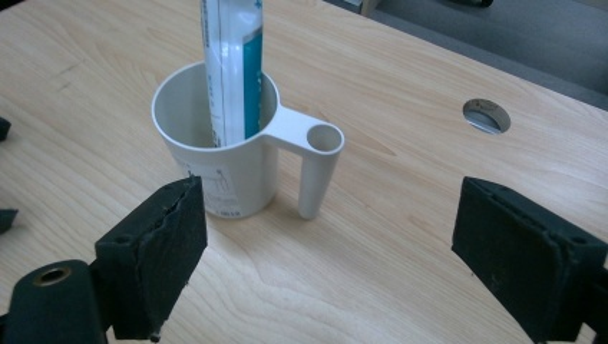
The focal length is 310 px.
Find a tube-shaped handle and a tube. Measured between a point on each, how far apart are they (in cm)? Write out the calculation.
Tube-shaped handle: at (313, 158), depth ~ 17.3 cm
Tube: at (234, 68), depth ~ 18.2 cm
Offset across the image ~ 7.0 cm
Depth offset = 18.2 - 17.3 = 0.9 cm
Total distance = sqrt(offset across the image**2 + depth offset**2) = sqrt(7.0**2 + 0.9**2) = 7.1 cm
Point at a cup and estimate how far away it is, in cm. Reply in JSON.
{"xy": [221, 178], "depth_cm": 19.0}
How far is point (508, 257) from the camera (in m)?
0.075
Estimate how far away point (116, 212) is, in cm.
24.7
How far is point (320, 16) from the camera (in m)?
0.406
